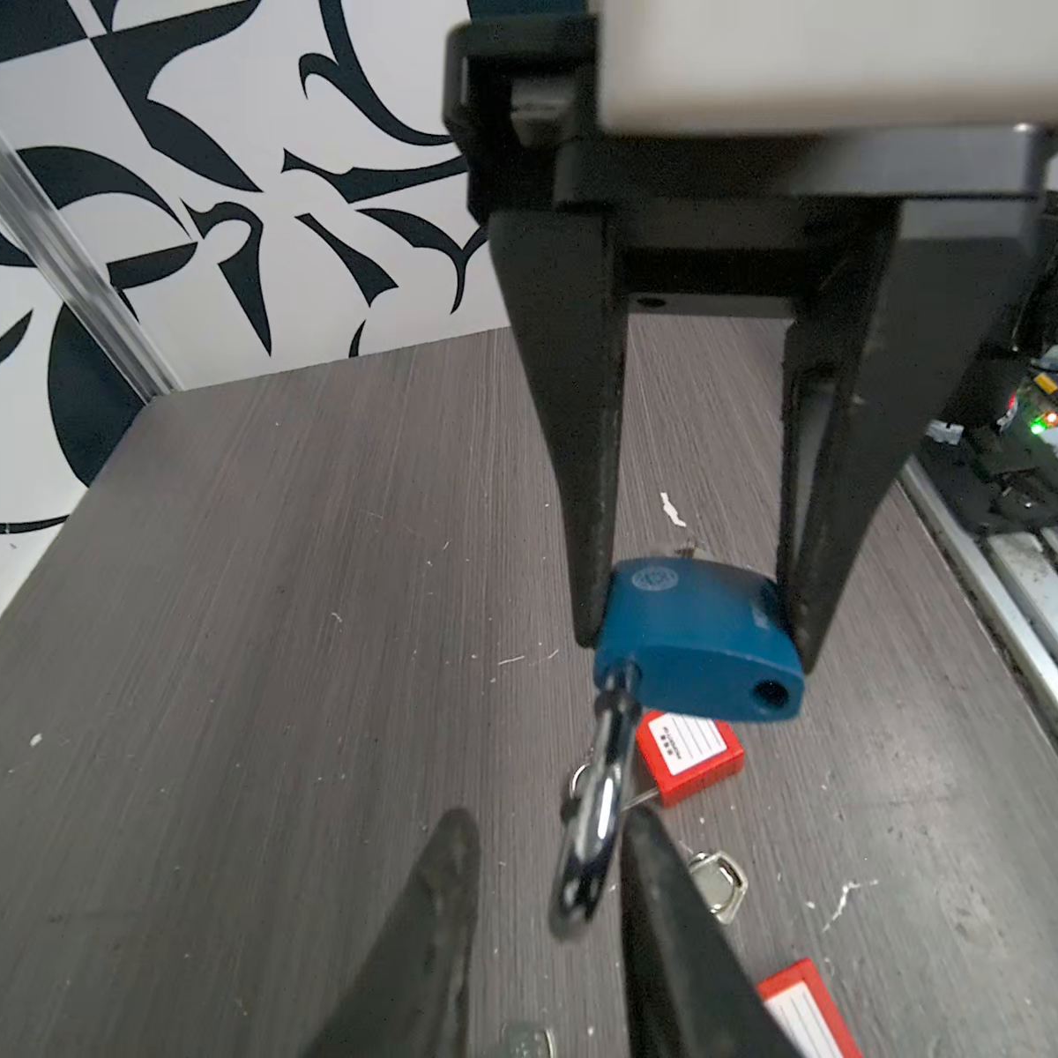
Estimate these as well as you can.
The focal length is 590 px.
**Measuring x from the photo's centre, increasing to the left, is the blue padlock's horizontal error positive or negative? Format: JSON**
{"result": "negative"}

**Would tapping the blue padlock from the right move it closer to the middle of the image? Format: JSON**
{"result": "yes"}

